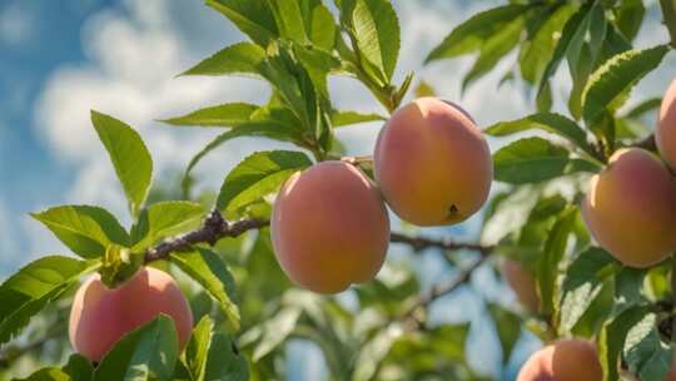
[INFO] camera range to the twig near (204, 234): 0.765 metres
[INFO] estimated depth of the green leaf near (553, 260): 0.854 metres
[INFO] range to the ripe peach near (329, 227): 0.689 metres
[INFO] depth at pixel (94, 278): 0.753 metres
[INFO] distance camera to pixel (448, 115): 0.703 metres
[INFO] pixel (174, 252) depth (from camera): 0.763 metres
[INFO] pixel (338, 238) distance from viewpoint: 0.689 metres
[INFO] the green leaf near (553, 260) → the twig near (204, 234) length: 0.222 metres
